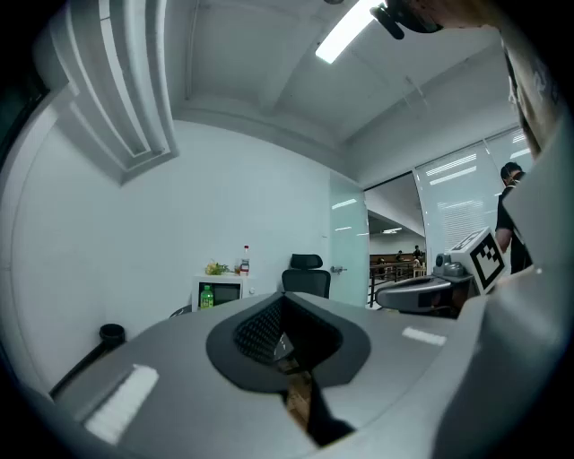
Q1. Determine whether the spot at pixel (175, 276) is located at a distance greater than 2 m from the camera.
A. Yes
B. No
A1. B

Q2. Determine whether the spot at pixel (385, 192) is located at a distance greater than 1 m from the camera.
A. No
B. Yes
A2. B

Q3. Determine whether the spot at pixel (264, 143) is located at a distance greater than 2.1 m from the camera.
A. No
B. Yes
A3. A

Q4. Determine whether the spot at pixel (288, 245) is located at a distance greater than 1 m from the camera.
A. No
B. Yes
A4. B

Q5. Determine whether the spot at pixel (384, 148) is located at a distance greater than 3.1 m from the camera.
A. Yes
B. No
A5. B

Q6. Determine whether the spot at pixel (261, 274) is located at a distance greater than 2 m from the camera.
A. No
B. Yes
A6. A

